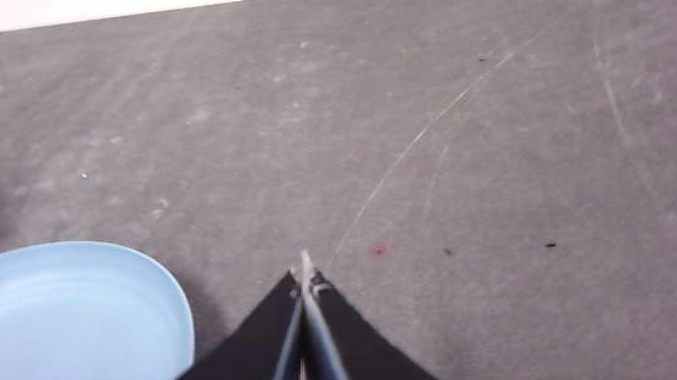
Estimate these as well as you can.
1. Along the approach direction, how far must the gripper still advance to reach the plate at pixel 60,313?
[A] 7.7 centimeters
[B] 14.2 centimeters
[B]
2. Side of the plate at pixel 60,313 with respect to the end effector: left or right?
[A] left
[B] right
[A]
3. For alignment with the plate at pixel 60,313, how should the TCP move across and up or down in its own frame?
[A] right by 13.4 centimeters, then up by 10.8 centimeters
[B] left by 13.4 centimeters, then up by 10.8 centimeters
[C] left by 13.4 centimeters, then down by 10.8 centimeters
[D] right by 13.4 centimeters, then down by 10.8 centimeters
[C]
